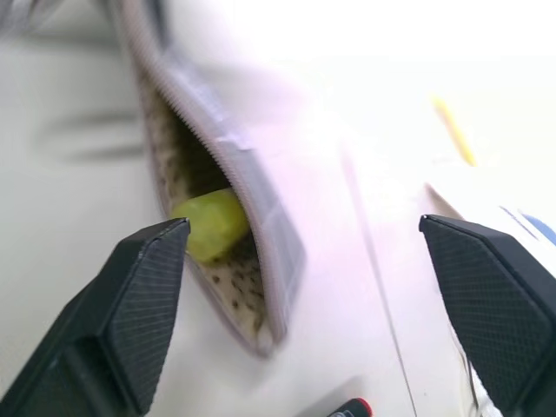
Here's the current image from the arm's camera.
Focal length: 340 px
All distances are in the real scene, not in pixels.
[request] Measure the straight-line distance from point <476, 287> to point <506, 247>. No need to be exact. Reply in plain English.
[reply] Straight line: 0.01 m.
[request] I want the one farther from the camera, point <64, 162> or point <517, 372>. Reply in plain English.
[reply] Point <64, 162> is further away.
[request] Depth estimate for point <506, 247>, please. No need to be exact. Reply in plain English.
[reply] 0.07 m or so.
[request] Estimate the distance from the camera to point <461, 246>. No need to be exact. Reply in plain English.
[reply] Looks like 0.08 m.
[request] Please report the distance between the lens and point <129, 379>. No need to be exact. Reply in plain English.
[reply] I'd say 0.06 m.
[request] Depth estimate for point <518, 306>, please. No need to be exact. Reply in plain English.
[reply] Maybe 0.06 m.
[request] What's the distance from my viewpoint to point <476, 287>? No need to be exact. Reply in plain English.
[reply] 0.07 m or so.
